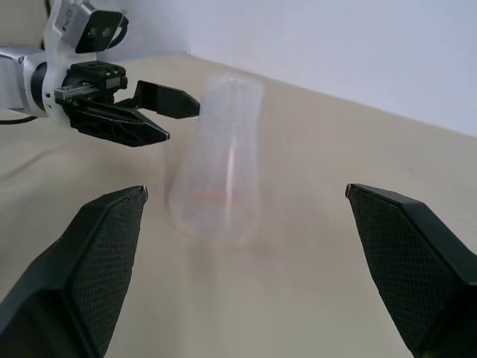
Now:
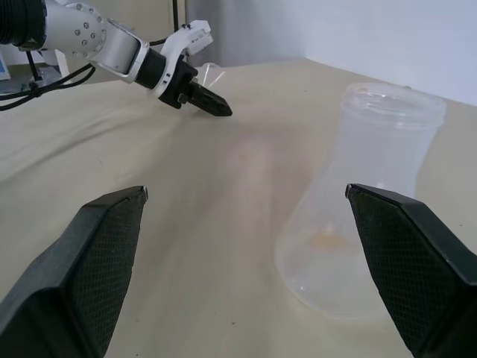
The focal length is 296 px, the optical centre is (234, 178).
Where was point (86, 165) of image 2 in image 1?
out of view
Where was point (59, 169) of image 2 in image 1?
out of view
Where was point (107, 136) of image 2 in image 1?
out of view
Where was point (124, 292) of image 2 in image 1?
on the gripper
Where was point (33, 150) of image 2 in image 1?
out of view
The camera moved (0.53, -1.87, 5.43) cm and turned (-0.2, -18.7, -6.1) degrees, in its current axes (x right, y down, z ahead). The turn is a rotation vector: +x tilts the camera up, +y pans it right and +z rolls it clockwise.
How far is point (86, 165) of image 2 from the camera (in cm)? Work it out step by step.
In image 1: out of view, so can't triangulate
Depth ≈ 31.7 cm
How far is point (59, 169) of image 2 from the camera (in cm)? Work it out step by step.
In image 1: out of view, so can't triangulate
Depth ≈ 31.0 cm
